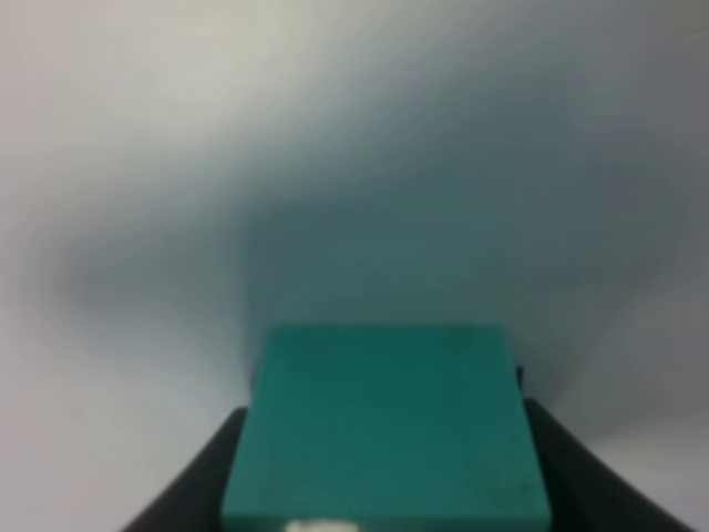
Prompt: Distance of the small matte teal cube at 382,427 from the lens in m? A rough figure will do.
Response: 0.10

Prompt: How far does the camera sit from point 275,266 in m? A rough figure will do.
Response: 0.11

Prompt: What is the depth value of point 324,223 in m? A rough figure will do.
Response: 0.11

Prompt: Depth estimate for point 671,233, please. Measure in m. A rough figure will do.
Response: 0.11

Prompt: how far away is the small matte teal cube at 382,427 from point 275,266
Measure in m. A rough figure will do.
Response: 0.03

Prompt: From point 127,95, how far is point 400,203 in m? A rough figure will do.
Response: 0.04

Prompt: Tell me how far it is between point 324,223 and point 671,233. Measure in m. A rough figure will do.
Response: 0.05

